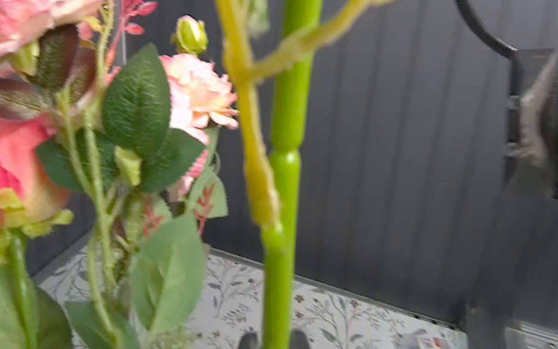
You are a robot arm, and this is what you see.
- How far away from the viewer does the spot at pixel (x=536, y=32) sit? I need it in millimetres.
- 612 millimetres
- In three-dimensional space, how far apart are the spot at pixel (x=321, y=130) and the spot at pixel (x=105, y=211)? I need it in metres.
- 0.592 metres
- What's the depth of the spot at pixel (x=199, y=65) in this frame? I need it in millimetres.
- 279 millimetres
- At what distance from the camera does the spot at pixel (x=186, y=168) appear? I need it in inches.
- 8.1 inches
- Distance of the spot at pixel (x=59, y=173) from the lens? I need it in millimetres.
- 214 millimetres
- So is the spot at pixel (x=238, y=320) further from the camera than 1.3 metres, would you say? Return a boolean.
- false
